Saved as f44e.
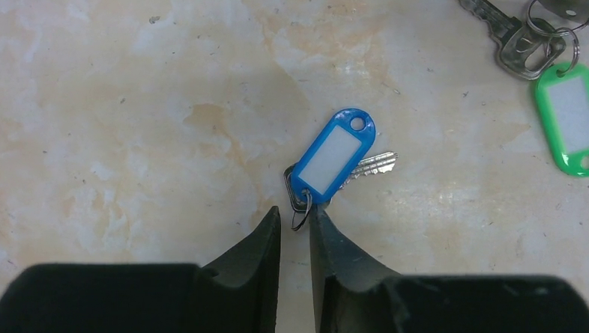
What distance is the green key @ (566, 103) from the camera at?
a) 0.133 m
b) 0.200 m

a

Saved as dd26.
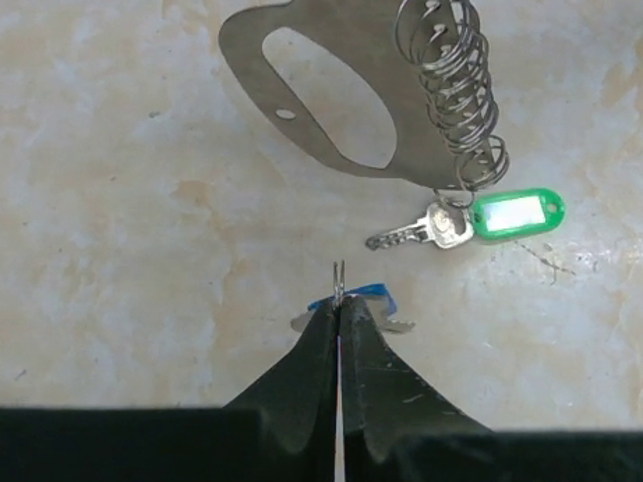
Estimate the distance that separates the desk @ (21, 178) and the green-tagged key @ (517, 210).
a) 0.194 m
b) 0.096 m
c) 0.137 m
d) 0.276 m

d

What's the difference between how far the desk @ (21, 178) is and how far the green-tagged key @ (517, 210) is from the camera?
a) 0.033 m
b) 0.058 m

b

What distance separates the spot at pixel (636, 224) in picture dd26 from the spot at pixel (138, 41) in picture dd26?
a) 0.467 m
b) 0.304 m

b

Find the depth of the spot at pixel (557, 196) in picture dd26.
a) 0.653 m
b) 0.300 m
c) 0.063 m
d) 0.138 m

b

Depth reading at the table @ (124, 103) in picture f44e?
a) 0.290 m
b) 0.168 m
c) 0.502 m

b

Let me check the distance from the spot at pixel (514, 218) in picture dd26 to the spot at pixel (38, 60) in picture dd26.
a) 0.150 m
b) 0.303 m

b

